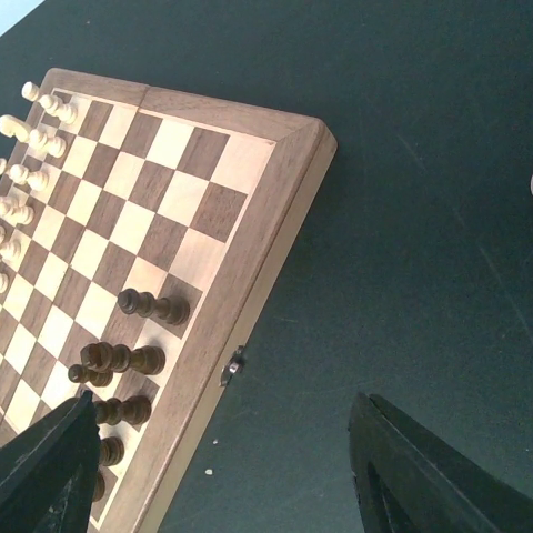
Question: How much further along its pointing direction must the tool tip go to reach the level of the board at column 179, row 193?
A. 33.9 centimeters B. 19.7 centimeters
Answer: B

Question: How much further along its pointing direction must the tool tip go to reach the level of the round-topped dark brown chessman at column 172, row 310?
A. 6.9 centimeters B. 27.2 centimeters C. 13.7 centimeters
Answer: C

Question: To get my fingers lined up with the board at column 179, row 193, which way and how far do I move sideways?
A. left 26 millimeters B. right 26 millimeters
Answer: A

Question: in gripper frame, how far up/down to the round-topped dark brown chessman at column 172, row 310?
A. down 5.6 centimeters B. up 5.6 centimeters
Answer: A

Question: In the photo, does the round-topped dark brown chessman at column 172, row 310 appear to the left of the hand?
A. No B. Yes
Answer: B

